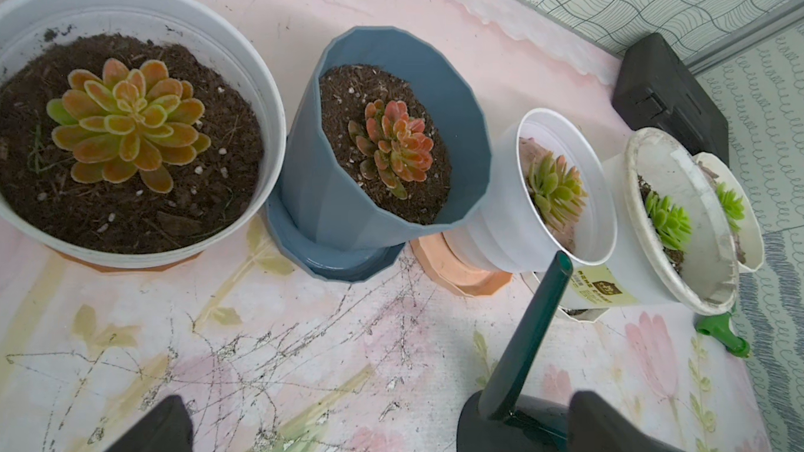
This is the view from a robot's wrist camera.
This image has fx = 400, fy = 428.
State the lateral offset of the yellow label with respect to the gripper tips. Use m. right by 0.214 m
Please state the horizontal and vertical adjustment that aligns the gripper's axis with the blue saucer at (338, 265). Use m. left by 0.035 m, down by 0.112 m
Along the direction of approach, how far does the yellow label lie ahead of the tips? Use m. 0.246 m
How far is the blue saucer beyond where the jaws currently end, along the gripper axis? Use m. 0.206 m
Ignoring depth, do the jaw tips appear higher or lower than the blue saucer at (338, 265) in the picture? lower
